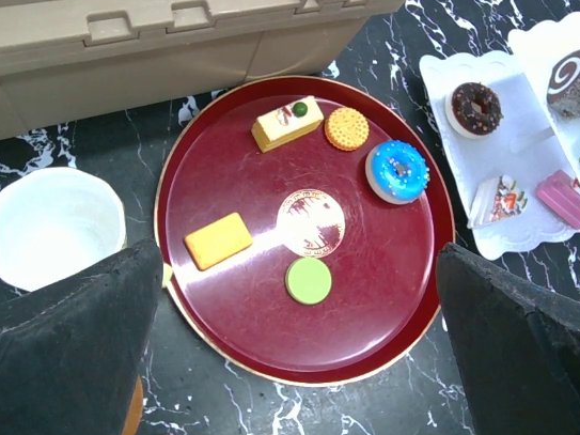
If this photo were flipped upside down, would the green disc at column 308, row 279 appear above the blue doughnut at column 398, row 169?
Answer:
yes
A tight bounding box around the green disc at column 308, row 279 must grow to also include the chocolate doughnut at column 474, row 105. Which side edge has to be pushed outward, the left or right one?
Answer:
right
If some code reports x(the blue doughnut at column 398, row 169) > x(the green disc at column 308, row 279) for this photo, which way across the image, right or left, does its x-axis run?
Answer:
right
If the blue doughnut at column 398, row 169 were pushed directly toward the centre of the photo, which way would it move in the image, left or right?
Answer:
left
